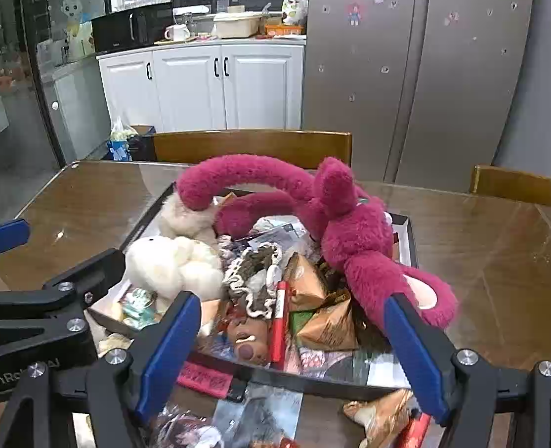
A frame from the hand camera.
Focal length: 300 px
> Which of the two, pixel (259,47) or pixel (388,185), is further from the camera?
pixel (259,47)
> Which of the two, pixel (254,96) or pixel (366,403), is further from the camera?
pixel (254,96)
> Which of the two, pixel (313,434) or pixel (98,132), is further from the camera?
pixel (98,132)
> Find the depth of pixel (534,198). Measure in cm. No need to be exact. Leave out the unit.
49
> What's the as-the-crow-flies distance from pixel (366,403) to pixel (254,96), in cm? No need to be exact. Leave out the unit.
163
